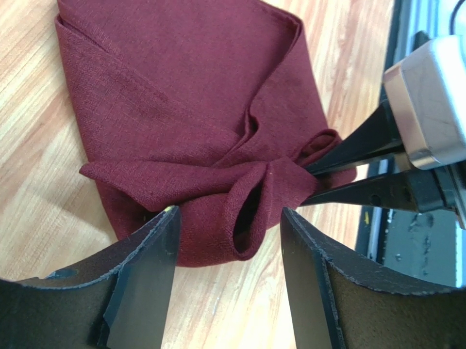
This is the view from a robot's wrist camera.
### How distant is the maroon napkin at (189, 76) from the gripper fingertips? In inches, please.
5.7 in

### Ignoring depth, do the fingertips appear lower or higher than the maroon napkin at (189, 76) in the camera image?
lower

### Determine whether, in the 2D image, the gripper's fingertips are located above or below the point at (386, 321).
above

